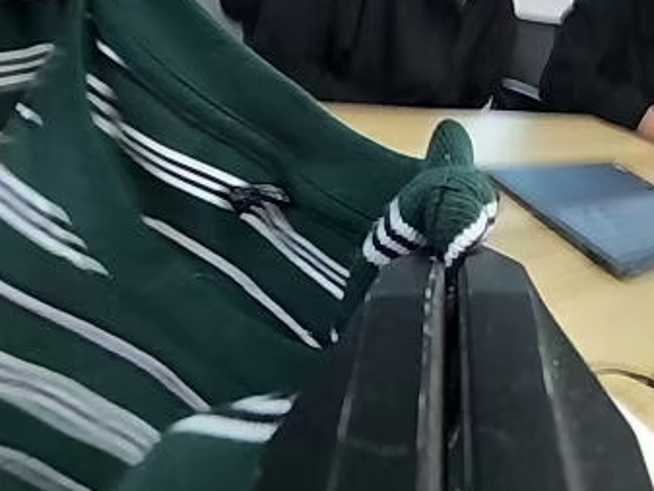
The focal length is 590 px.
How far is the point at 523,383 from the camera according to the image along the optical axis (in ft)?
0.200

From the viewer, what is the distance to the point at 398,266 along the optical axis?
0.081 meters

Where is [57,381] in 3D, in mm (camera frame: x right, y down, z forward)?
(-79, 41, 193)

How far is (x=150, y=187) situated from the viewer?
181 mm

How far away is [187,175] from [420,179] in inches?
3.58

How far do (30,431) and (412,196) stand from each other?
154 mm

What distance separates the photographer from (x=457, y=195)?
9.5cm

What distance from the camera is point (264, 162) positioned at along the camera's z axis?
0.522ft

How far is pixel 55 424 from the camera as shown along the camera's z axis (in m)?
0.194

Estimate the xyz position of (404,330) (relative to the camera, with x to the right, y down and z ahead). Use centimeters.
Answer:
(0.9, 1.0, 6.9)

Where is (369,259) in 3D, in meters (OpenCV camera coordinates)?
(0.008, 0.002, 0.104)

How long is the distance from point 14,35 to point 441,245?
16.7 centimetres

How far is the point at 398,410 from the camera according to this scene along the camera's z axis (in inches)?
2.41

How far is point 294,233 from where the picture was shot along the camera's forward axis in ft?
0.507

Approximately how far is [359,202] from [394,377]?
81 millimetres

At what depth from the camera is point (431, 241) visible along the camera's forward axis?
92mm
